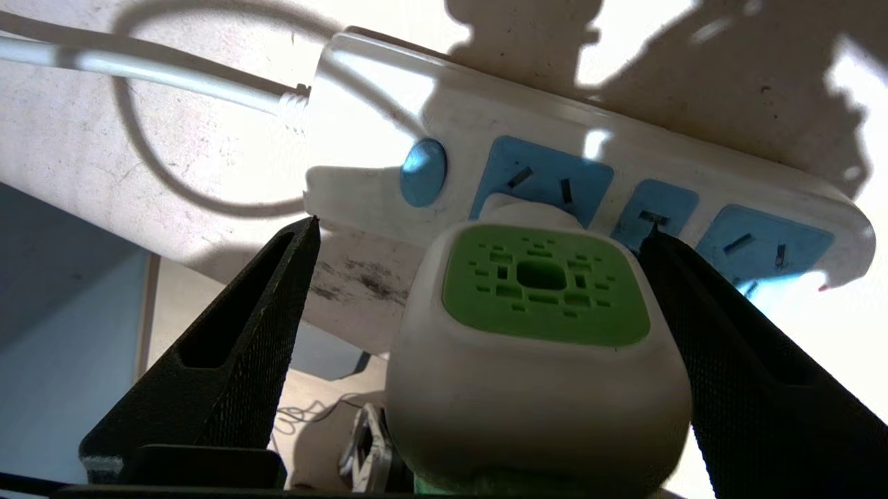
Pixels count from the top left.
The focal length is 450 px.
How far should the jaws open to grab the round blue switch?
Best guess: 1.3 cm.
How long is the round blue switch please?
It's 2.0 cm long.
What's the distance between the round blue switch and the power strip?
~5.8 cm
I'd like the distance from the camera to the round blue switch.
About 13.1 cm.
